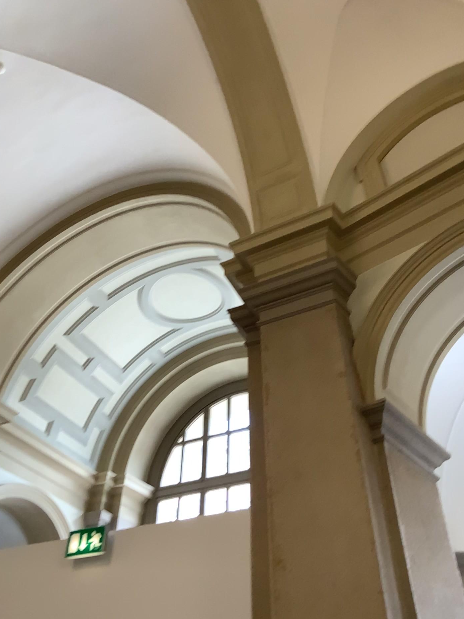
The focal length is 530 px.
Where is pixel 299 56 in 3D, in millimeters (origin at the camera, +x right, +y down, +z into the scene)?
(555, -2079, 4357)

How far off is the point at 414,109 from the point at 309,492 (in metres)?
3.06

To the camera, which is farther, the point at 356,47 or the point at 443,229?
the point at 356,47

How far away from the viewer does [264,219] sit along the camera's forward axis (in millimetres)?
4385

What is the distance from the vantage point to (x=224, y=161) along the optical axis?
186 inches

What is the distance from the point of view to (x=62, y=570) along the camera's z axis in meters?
4.38

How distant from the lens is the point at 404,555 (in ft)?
8.67

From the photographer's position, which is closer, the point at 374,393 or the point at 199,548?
the point at 374,393

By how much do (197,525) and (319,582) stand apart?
1.71m

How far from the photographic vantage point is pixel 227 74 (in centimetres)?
460

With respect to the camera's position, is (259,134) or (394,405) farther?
(259,134)

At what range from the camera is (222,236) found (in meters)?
4.78

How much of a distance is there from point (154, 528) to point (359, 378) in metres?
2.14

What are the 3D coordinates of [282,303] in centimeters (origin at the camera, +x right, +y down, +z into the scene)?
(35, -4, 367)

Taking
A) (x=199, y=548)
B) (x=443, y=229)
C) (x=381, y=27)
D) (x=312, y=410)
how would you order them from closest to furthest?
(x=312, y=410) → (x=443, y=229) → (x=199, y=548) → (x=381, y=27)

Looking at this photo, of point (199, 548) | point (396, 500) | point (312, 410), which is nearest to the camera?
point (396, 500)

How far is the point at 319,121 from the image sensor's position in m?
4.37

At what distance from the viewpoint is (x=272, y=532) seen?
9.00ft

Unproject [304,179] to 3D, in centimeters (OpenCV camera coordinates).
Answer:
(58, -105, 427)

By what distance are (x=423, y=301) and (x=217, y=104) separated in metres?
2.53

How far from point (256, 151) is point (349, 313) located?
71.2 inches

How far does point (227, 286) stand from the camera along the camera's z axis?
452cm

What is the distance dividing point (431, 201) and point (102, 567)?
3.69m
